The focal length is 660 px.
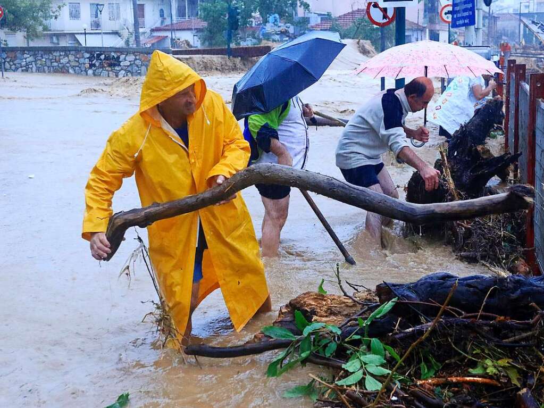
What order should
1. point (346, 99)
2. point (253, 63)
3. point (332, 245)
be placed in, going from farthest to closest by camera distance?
point (253, 63) → point (346, 99) → point (332, 245)

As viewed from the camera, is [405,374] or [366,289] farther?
[366,289]

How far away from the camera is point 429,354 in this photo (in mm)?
3146

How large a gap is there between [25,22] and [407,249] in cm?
4380

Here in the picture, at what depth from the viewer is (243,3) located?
40344 millimetres

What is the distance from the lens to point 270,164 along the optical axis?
3301 mm

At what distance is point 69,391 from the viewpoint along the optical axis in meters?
3.74

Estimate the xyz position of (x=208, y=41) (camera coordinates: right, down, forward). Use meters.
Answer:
(-4.04, -10.30, 41.47)

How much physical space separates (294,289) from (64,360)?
1885 millimetres

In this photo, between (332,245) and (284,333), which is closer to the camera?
(284,333)

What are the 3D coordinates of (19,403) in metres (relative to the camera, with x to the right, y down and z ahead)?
(-1.40, 1.11, 3.65)

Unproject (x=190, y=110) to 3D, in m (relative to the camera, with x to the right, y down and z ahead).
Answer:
(-0.47, -0.53, 3.75)

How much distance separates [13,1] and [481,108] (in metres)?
41.6

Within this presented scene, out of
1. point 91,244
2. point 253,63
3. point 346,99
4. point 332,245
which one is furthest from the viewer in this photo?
point 253,63

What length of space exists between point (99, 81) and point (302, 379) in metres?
26.6

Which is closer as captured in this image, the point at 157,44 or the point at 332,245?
the point at 332,245

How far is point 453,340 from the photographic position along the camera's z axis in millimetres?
3119

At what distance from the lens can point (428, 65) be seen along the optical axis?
21.4 ft

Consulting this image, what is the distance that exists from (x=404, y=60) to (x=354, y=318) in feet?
12.9

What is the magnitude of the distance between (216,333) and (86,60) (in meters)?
28.1

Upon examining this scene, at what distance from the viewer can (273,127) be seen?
566 centimetres

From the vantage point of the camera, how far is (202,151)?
151 inches

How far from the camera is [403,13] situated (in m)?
9.08
